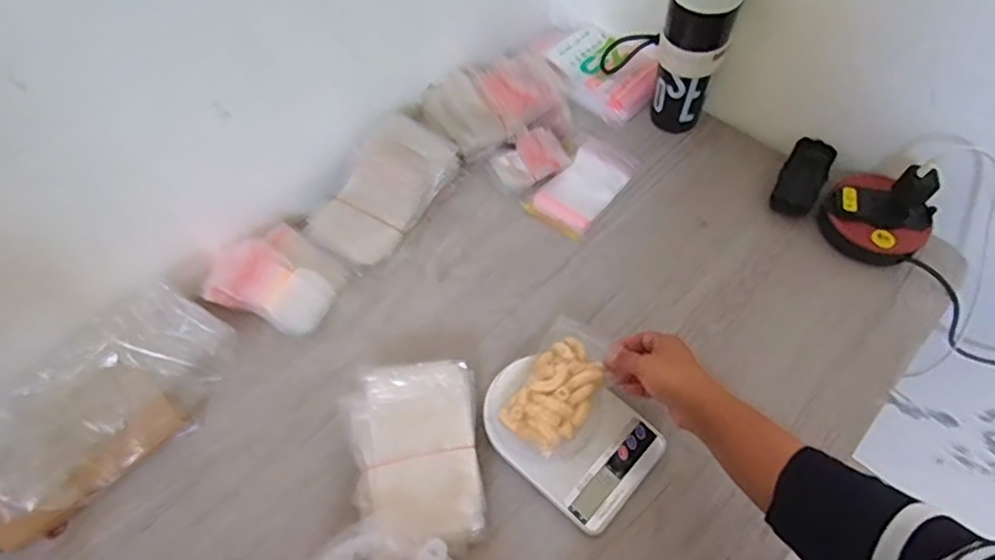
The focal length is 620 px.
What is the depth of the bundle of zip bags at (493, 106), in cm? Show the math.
Edges: (431, 128), (552, 68)
Physical size ≈ 18.8 cm
Size in the image = √((552 - 431)² + (128 - 68)²) = 135 px
Depth = focal length × physical size / size in the image = 620 × 18.8 / 135 = 86.3 cm
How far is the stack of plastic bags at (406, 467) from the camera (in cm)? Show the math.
Edges: (452, 359), (452, 551)
Physical size ≈ 20.0 cm
Size in the image = 551 - 359 = 192 px
Depth = focal length × physical size / size in the image = 620 × 20.0 / 192 = 64.6 cm
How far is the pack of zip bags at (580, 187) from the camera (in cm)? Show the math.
Edges: (614, 147), (548, 224)
Physical size ≈ 13.7 cm
Size in the image = √((614 - 548)² + (224 - 147)²) = 101 px
Depth = focal length × physical size / size in the image = 620 × 13.7 / 101 = 84.1 cm
